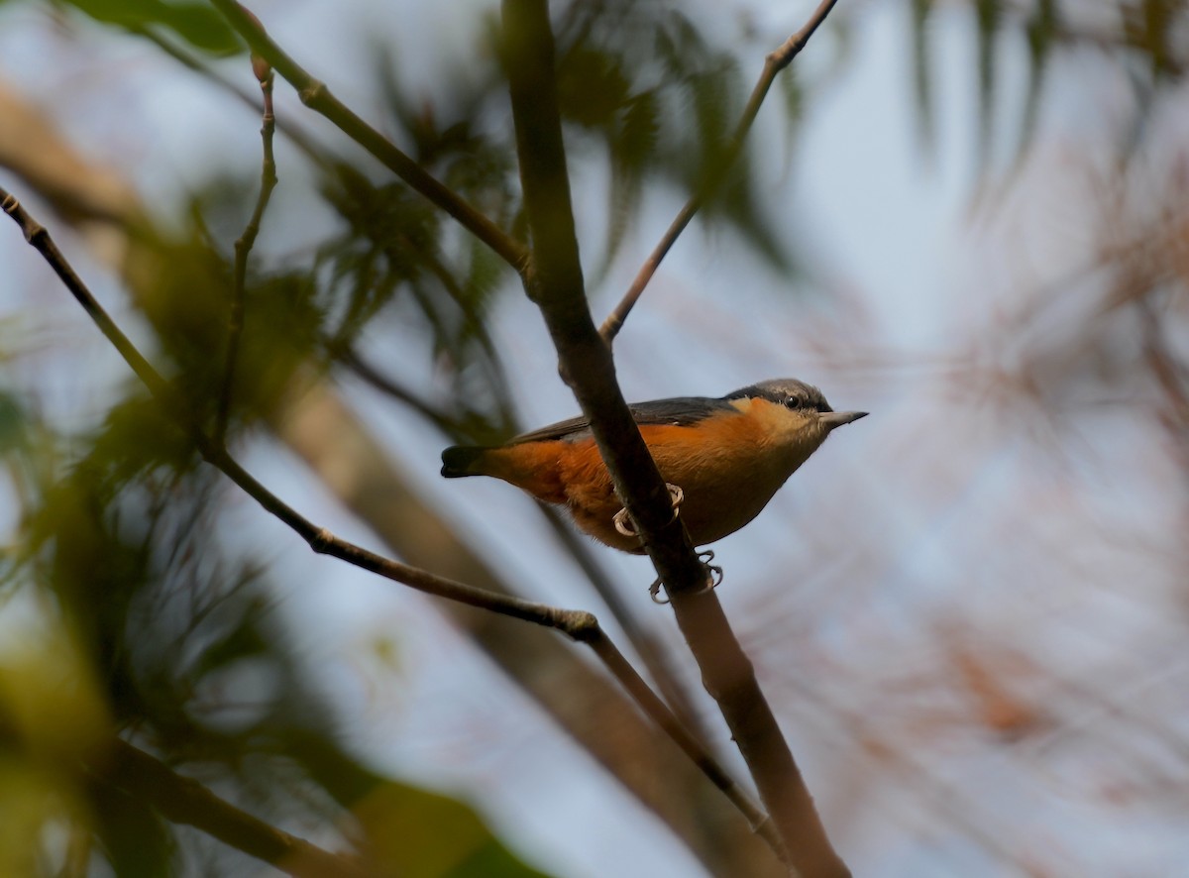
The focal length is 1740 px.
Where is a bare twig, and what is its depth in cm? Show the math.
Pixel: (244, 251)
Edges: (219, 444), (269, 69)
Span in the image = sqrt((269 - 219)**2 + (444 - 69)**2) = 378 px
Physical span ~ 10.8 cm
Depth = focal length * physical span / span in the image = 1740 * 10.8 / 378 = 49.7 cm
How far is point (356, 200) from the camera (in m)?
0.505
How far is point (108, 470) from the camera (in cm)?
45.0
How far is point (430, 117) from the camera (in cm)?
49.9
